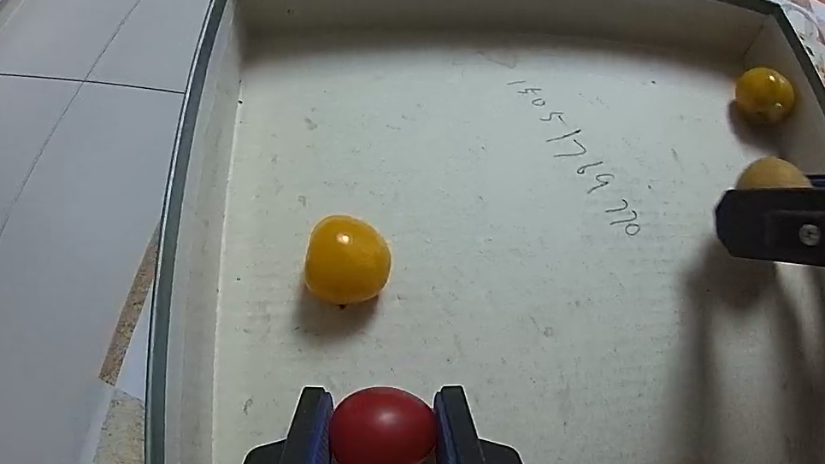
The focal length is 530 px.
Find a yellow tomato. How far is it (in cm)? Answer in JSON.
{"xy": [347, 263], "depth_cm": 12.4}
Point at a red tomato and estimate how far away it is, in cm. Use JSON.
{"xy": [380, 429], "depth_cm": 10.9}
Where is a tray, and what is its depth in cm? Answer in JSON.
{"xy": [661, 378], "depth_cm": 13.1}
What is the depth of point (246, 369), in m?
0.14
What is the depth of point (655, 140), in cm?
15.7
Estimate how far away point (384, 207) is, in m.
0.15
